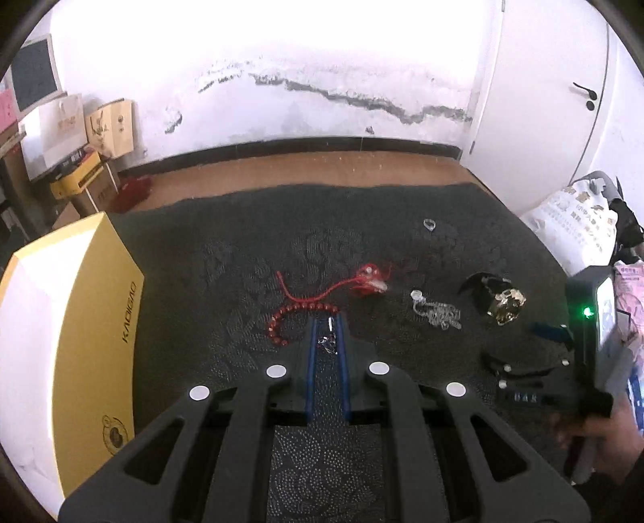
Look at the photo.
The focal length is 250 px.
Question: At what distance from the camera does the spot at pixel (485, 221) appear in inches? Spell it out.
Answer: fifteen inches

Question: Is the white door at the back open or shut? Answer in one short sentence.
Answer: The white door is shut.

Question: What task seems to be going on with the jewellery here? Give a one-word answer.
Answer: Sorting

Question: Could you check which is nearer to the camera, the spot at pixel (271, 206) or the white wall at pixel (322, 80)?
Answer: the spot at pixel (271, 206)

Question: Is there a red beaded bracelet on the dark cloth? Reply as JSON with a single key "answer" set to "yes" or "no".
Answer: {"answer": "yes"}

